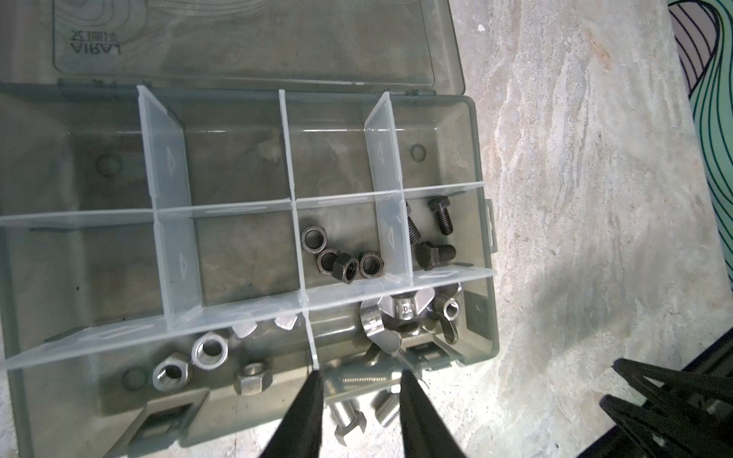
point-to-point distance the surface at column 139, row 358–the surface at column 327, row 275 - 14.2 cm.
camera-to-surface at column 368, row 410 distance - 22.7 cm.
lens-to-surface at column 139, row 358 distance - 18.1 cm.
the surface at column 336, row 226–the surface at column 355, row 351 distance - 10.3 cm.
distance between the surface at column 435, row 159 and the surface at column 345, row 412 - 22.0 cm.
